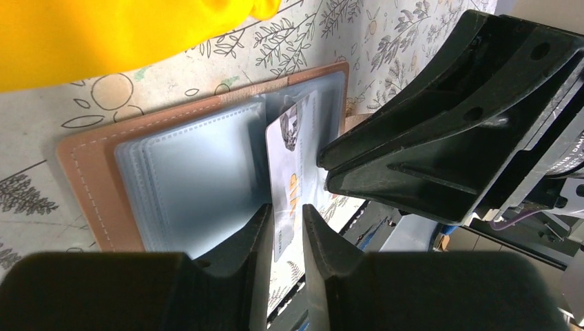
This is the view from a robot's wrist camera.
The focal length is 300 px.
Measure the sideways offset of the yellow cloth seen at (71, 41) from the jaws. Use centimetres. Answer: left by 4.4 centimetres
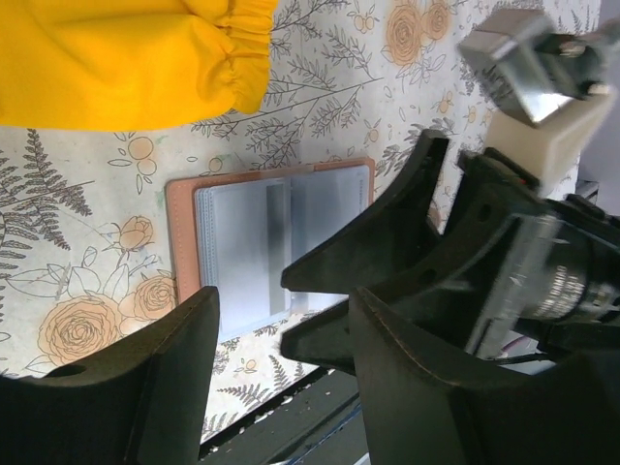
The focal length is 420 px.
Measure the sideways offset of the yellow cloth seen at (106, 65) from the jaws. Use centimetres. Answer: left by 7.1 centimetres
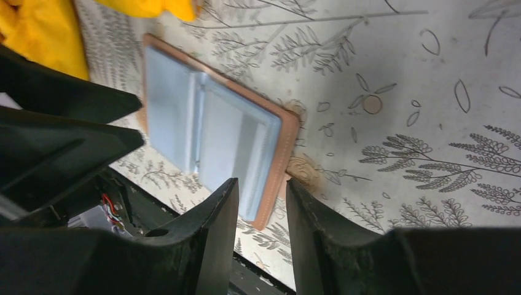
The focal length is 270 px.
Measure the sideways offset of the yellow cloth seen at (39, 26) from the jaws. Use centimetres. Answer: left by 27.0 centimetres
